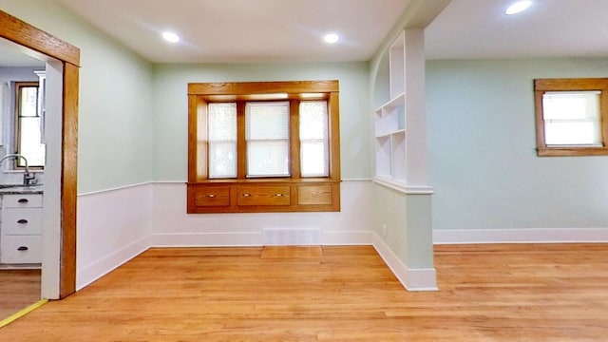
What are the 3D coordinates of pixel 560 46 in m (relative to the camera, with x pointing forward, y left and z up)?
(3.71, -3.07, 1.49)

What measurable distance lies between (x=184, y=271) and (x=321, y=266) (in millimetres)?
1421

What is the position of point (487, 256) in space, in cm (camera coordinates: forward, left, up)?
(354, -210, -98)

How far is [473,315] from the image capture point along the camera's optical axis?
2.22m

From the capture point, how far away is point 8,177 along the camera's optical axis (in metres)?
3.81

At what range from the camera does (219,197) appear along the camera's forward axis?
4.16 m

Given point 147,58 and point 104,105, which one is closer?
point 104,105

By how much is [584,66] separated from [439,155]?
2.24 m

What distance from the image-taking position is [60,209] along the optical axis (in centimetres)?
253

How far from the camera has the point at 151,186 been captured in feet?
13.5

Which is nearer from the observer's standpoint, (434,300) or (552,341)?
(552,341)

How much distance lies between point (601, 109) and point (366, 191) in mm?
3300

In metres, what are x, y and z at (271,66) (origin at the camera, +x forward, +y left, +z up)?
(4.11, 0.43, 1.38)

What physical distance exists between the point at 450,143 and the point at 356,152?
4.07ft

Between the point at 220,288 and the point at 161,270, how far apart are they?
2.93ft

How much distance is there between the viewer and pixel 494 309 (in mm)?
2320

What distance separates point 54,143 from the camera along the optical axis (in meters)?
2.52

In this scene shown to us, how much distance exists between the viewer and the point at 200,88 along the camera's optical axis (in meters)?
4.09

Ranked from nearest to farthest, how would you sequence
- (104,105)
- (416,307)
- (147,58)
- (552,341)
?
1. (552,341)
2. (416,307)
3. (104,105)
4. (147,58)

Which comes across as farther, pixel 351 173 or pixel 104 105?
pixel 351 173

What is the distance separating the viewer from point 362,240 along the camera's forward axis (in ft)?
13.5

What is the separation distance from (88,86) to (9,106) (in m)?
1.90

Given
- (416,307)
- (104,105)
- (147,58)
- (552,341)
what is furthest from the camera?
(147,58)
